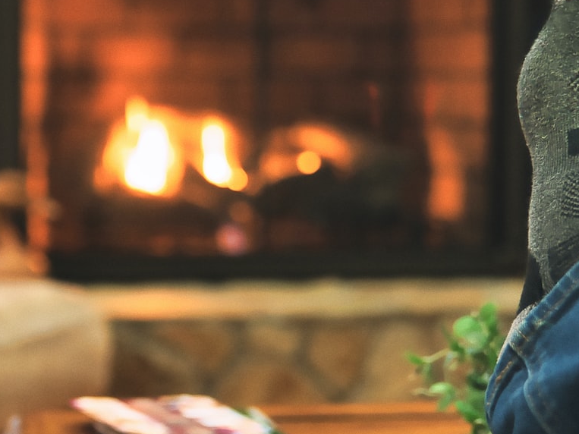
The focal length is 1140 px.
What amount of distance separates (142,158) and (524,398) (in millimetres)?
1809

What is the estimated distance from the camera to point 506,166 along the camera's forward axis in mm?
2219

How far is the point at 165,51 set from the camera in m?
2.20

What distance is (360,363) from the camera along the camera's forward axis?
2122 mm

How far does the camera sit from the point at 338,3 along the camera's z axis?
2.21m

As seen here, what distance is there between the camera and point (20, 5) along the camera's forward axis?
6.84ft

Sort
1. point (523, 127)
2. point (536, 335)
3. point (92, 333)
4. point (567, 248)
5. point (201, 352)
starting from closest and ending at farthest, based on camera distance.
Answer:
point (536, 335) < point (567, 248) < point (523, 127) < point (92, 333) < point (201, 352)

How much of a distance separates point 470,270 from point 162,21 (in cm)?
78

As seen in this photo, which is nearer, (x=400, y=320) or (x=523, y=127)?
(x=523, y=127)

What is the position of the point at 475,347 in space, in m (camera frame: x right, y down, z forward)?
(0.13, 0.09, 0.79)

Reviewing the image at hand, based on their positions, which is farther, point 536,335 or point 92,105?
point 92,105

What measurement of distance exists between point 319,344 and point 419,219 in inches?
13.7

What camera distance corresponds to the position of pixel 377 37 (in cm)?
224

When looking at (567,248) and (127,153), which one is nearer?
(567,248)

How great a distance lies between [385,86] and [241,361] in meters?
0.61

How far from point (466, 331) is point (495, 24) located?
58.5 inches

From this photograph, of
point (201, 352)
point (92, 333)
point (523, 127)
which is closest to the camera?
point (523, 127)

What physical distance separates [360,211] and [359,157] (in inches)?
4.2

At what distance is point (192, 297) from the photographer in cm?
213

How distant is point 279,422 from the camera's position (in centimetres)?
99

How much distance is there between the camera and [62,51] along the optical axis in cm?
218

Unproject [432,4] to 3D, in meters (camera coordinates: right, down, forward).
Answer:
(0.28, -0.42, 2.23)

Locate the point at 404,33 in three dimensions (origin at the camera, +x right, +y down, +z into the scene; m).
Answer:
(0.23, -0.37, 2.24)
